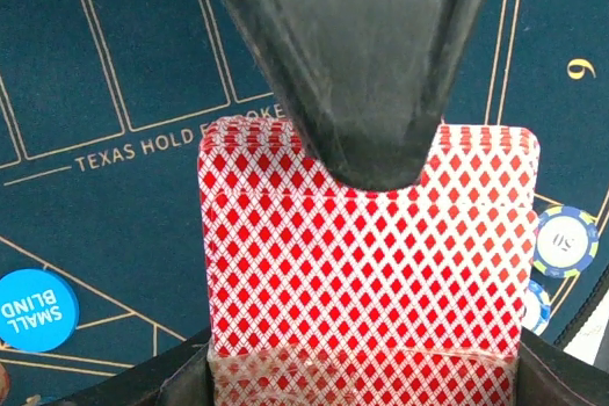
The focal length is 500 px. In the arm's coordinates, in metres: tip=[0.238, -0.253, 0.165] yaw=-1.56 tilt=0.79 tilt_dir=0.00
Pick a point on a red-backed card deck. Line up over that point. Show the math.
Red-backed card deck: pixel (267, 267)
Where the gripper would land: (370, 311)
Error right in the picture ≈ -0.021 m
Error up in the picture ≈ 0.018 m
Picture right, in the arm's axes = (cos(yaw), sin(yaw)) = (cos(-1.56), sin(-1.56)) = (0.011, -1.000)
Picture up, in the arm's axes = (-sin(yaw), cos(yaw)) = (1.000, 0.011)
Move = error right * picture right + error up * picture up = -0.021 * (0.011, -1.000) + 0.018 * (1.000, 0.011) = (0.018, 0.021) m
Target = tip + move = (0.238, -0.253) + (0.018, 0.021) = (0.256, -0.232) m
Distance to move = sqrt(0.018^2 + 0.021^2) = 0.028 m
Lined up before moving (within 0.02 m)? 0.028 >= 0.02, so no
